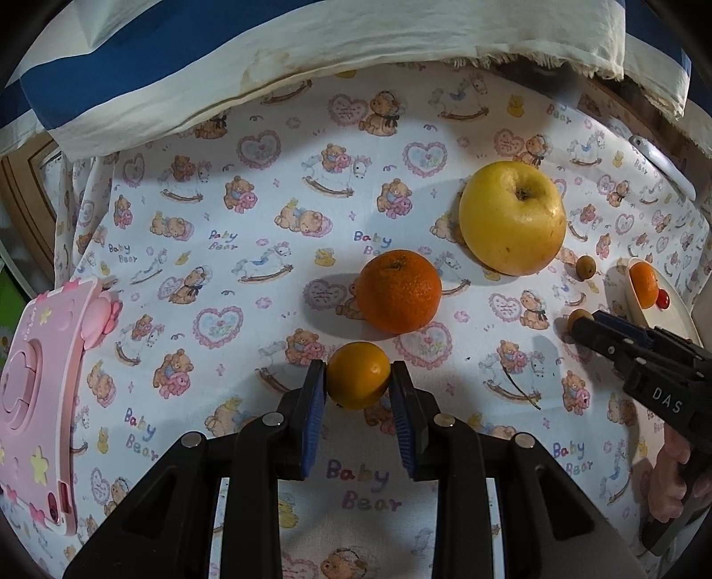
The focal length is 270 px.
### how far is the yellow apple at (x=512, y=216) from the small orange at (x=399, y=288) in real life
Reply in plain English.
Best guess: 91 mm.

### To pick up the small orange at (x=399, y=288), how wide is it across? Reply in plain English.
About 48 mm.

